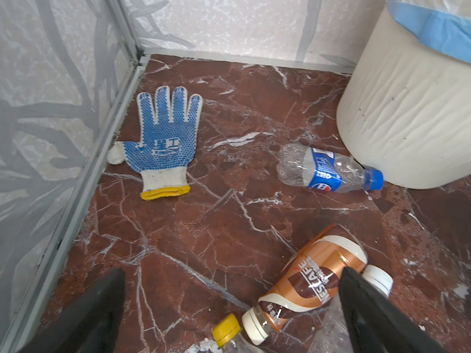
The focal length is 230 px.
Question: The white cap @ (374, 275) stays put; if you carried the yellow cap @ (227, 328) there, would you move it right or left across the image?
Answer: Right

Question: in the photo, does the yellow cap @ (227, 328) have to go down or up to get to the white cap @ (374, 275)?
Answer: Up

